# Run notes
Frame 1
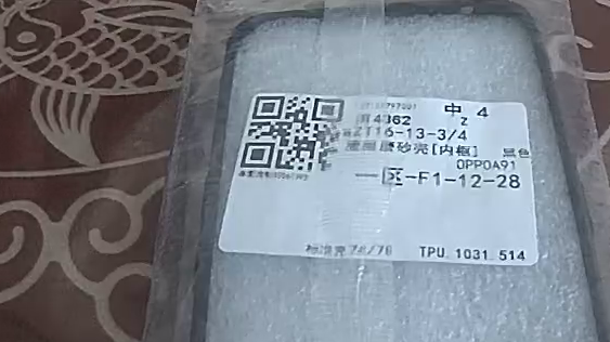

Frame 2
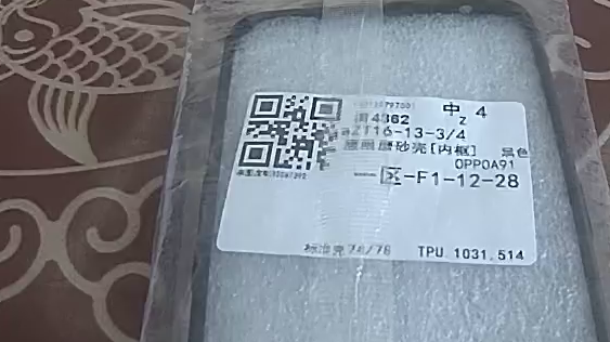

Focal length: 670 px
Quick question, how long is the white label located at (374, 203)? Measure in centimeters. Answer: ~5.9 centimetres
